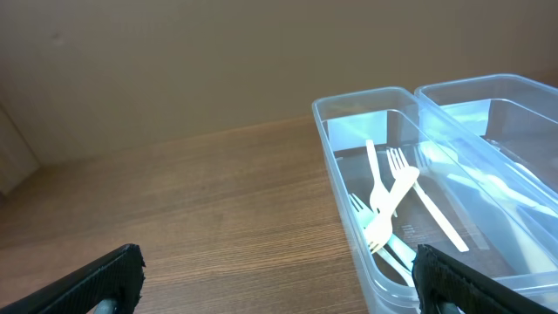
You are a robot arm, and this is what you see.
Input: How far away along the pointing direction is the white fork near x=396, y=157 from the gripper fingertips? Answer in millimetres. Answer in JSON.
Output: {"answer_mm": 302}
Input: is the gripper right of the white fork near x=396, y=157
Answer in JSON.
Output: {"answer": false}
